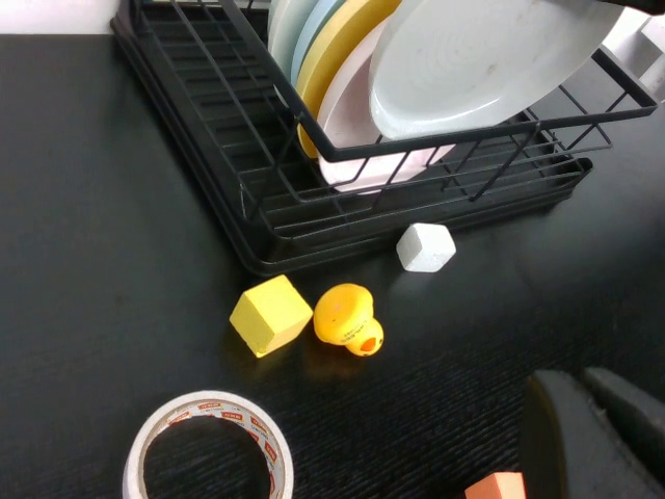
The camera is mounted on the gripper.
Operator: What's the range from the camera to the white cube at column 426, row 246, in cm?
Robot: Roughly 52 centimetres.
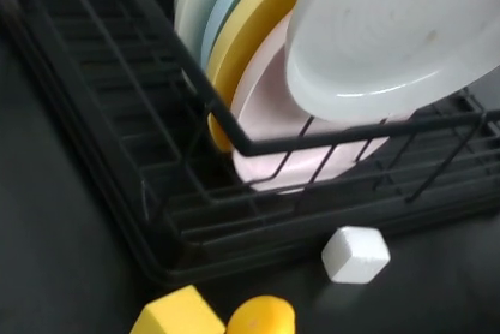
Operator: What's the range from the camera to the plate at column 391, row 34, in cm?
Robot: Roughly 45 centimetres.
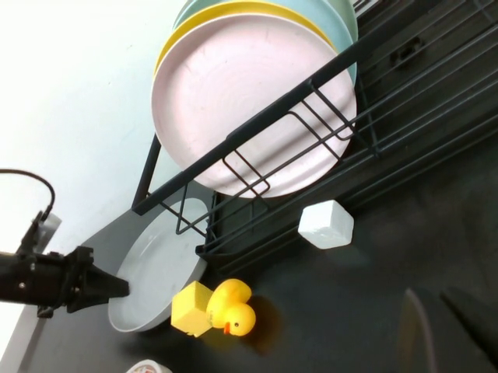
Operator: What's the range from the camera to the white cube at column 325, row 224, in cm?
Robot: Roughly 41 centimetres.
